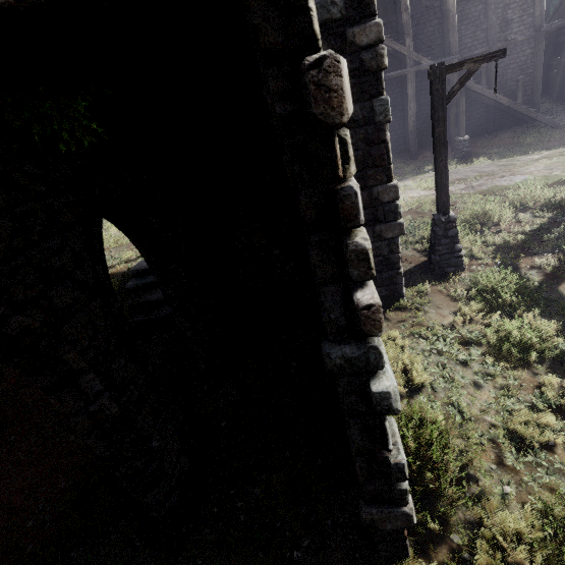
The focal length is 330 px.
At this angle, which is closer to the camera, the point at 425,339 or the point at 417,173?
the point at 425,339

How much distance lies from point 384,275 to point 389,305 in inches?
35.6

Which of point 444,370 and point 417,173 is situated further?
point 417,173

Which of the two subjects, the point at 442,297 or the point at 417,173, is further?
the point at 417,173

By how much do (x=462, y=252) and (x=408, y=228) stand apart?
3.17 meters

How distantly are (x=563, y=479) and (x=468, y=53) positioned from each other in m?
23.8

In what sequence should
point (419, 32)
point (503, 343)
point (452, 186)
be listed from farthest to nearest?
point (419, 32), point (452, 186), point (503, 343)

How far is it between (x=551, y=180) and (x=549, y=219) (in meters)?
3.27

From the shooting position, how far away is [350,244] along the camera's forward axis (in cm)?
268

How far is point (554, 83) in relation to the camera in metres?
22.7

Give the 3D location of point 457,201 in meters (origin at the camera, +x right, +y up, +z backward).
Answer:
(7.34, 3.41, -13.58)

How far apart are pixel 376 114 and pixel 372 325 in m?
5.21

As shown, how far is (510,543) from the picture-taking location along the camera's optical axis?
4021mm

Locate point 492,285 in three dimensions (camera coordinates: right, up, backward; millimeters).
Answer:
(5304, -72, -8174)

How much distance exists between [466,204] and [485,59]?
20.0 feet

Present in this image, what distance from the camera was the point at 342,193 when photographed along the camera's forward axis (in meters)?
2.55

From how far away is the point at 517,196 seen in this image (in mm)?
12675

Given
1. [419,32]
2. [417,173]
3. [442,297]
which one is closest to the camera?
[442,297]

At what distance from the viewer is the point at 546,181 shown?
13040 mm

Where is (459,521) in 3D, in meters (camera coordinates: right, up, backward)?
(2.35, -3.16, -4.26)

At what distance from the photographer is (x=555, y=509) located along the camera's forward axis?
4.16m

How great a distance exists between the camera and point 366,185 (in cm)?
700

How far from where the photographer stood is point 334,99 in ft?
6.20
